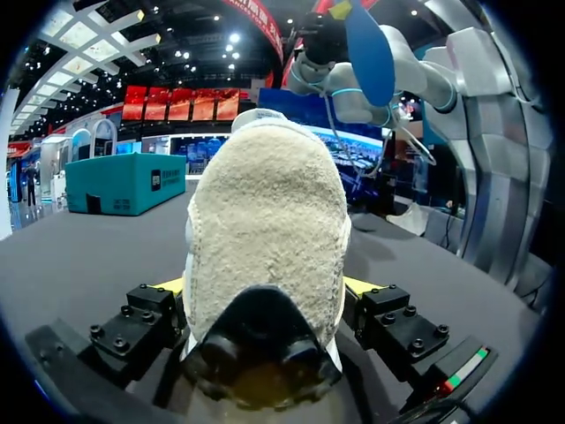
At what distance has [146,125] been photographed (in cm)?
518.4

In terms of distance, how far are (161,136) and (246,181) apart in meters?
7.416

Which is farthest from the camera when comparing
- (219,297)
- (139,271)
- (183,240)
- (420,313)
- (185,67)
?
(185,67)

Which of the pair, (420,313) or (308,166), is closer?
(308,166)

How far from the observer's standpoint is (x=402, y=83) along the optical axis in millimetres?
305

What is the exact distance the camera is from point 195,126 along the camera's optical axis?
582.1 cm

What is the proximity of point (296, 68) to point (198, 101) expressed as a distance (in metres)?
6.994

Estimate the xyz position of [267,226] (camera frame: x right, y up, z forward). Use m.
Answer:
(-0.003, -0.005, 0.061)

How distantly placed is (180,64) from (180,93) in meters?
1.201

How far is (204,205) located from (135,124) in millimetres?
7911

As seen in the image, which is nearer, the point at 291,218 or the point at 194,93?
the point at 291,218

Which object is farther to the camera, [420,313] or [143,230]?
[143,230]

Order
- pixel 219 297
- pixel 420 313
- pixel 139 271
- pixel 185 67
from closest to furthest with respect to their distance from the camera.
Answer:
1. pixel 219 297
2. pixel 420 313
3. pixel 139 271
4. pixel 185 67

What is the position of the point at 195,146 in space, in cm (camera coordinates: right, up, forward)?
(-287.7, 231.1, 600.0)

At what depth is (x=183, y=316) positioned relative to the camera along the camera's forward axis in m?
0.078

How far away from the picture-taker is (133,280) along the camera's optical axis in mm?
138

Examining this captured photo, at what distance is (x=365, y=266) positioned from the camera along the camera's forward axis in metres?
0.207

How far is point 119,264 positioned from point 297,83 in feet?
1.826

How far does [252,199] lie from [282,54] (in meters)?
6.138

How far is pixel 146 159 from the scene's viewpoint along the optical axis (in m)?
0.346

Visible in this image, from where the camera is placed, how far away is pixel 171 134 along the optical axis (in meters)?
5.614

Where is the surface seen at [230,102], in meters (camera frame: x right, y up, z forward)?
(-1.653, 3.967, 5.934)

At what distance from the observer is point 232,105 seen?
19.619ft
